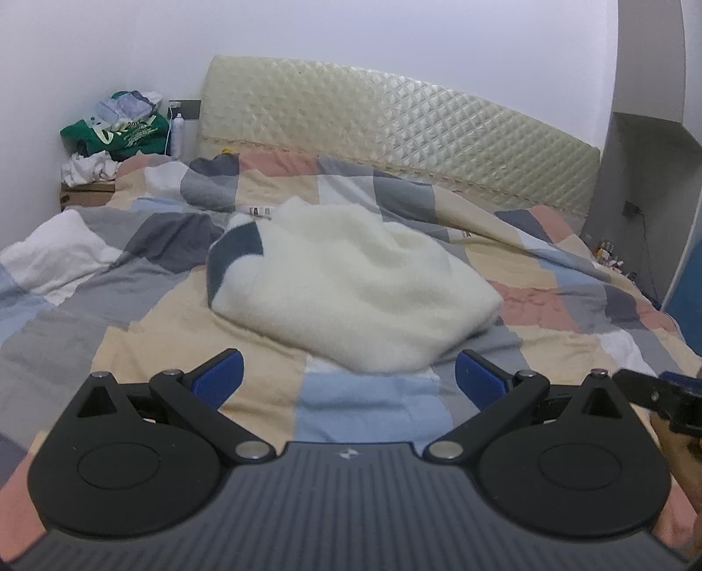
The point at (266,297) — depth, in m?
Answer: 0.43 metres
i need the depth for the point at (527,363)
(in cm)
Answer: 45 centimetres
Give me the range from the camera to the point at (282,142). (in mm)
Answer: 1179 millimetres
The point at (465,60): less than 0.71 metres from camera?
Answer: no
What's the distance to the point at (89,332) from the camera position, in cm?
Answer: 32 centimetres
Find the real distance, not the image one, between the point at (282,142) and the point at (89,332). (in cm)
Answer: 104 centimetres
